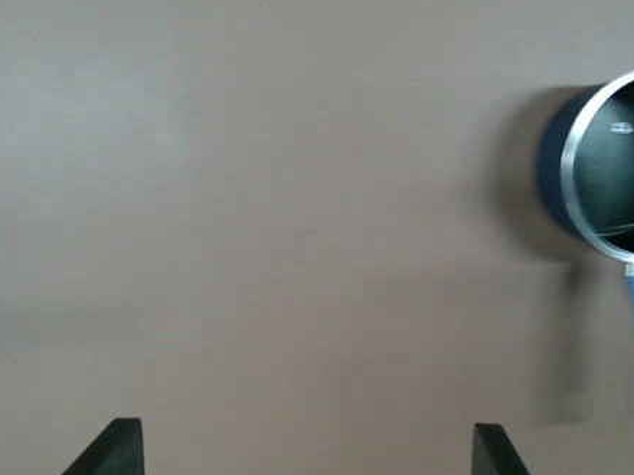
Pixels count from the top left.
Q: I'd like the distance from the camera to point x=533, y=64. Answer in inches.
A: Approximately 20.9 in.
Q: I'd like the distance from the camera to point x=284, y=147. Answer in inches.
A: Approximately 21.3 in.
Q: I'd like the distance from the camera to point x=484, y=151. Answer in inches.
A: Approximately 21.4 in.
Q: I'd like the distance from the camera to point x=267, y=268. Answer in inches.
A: Approximately 22.0 in.
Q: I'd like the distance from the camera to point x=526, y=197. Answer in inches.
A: Approximately 21.6 in.
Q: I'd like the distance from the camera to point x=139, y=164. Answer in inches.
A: Approximately 21.4 in.
